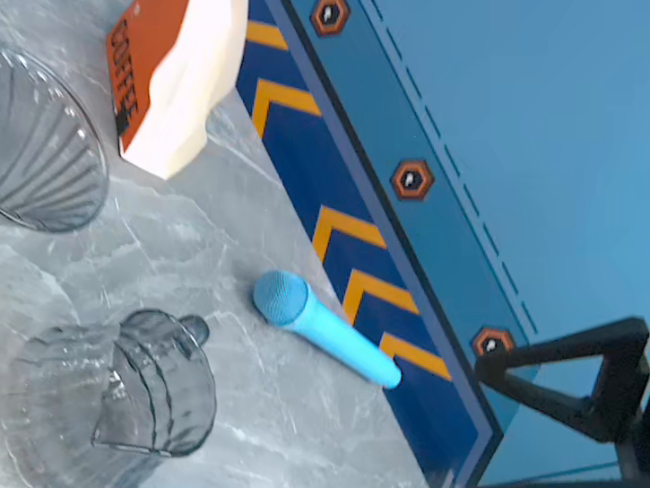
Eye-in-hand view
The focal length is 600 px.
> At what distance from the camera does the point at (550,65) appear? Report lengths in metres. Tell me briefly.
The point at (550,65) is at a depth of 0.684 m.
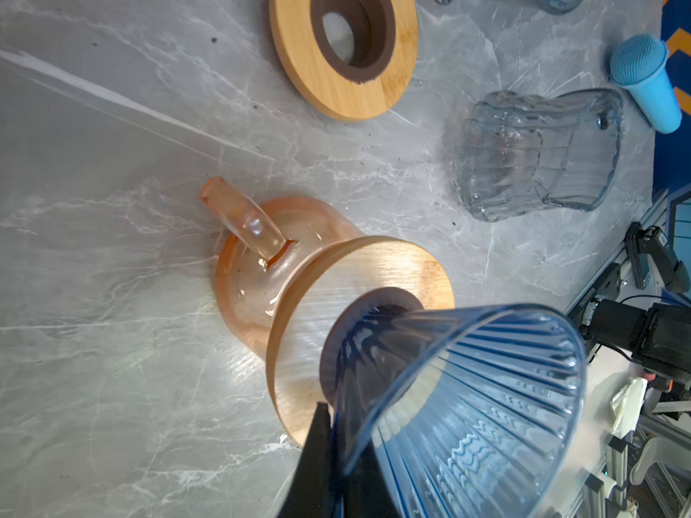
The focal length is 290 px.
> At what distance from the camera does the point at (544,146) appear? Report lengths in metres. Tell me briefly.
The point at (544,146) is at a depth of 0.211 m.
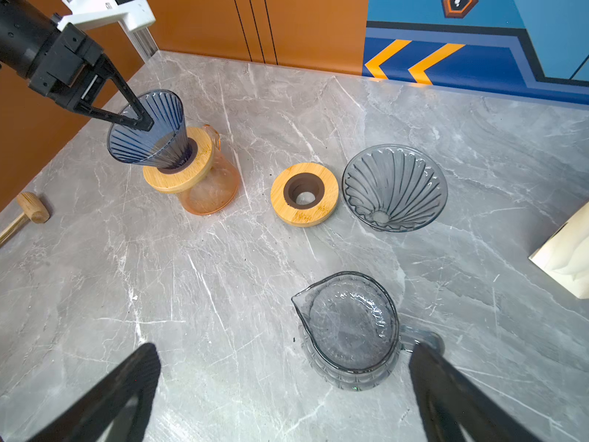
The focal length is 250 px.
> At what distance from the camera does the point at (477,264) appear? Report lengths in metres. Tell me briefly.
The point at (477,264) is at a depth of 0.310 m.
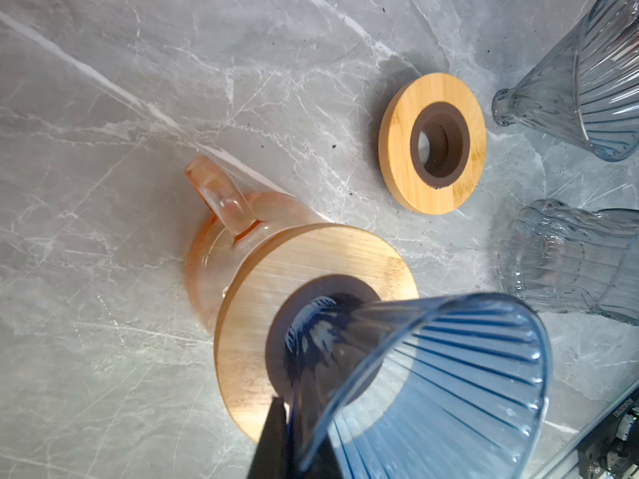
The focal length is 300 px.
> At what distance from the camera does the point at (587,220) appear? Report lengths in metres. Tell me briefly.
The point at (587,220) is at a depth of 0.286 m.
